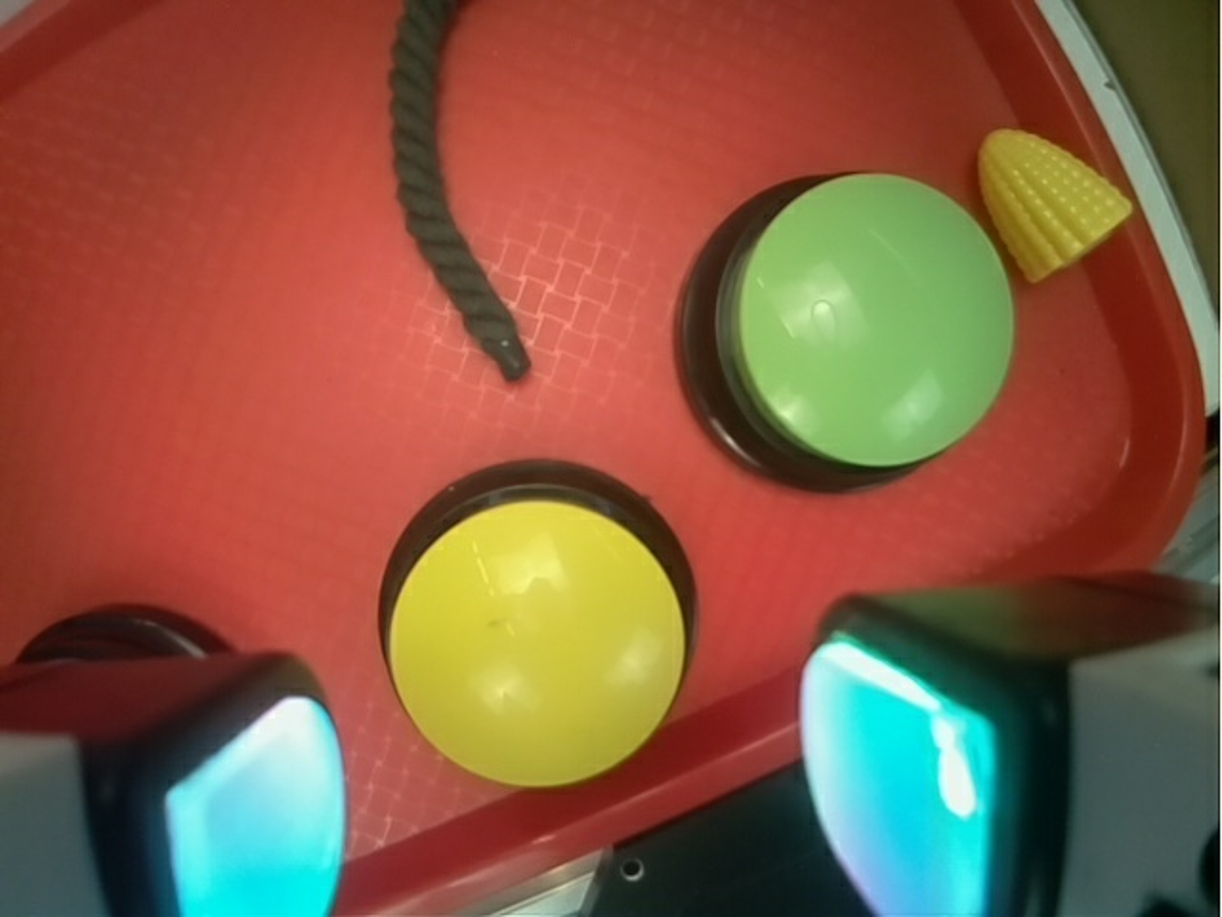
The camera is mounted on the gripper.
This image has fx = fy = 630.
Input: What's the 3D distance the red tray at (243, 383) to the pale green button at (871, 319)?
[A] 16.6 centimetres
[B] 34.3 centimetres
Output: [A]
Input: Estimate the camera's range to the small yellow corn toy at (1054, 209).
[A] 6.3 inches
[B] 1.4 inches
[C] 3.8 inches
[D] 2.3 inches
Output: [A]
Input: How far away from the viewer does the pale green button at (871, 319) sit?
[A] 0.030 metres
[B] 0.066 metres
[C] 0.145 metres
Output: [C]
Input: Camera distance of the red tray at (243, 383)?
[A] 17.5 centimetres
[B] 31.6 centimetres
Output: [A]
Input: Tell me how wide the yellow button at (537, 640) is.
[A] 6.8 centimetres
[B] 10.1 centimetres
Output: [A]
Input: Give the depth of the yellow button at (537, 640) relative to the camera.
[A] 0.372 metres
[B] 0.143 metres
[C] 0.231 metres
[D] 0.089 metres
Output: [B]
